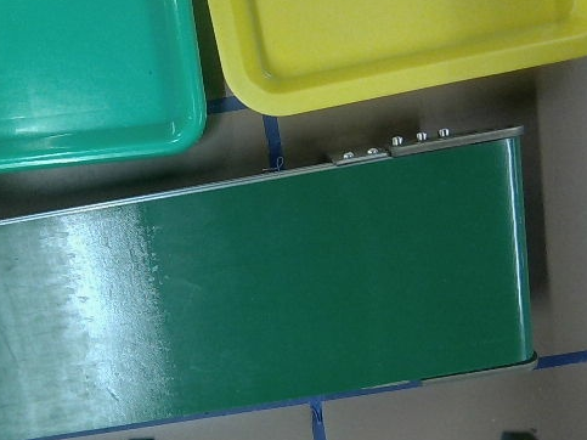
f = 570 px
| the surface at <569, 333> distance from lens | 44.4 cm |
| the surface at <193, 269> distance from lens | 35.3 cm |
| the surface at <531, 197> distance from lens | 41.8 cm |
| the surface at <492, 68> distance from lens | 36.8 cm |
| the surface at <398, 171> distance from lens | 34.2 cm |
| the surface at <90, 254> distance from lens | 35.0 cm |
